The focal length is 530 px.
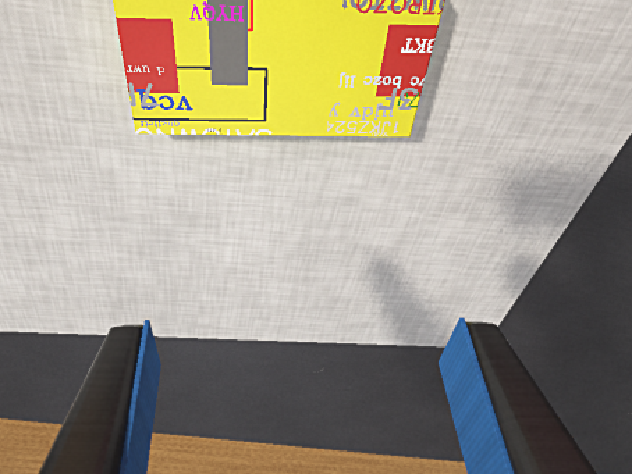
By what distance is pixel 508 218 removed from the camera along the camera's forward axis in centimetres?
29.5

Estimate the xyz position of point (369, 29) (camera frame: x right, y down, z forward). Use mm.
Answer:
(18, -72, 194)

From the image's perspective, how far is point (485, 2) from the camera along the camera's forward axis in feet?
0.70

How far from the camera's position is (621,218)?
0.30 m

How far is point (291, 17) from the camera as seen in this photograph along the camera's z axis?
18.8 cm

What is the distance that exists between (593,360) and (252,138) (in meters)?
0.31

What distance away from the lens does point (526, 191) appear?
28.2 centimetres

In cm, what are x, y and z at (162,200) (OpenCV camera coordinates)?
(-7.6, -1.8, 26.2)

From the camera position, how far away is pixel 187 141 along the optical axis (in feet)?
0.79

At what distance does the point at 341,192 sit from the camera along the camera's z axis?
0.27m

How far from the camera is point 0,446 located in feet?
7.46

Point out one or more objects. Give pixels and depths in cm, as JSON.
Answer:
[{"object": "box", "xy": [274, 47], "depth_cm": 19.4}]

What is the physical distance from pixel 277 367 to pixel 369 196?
160 mm
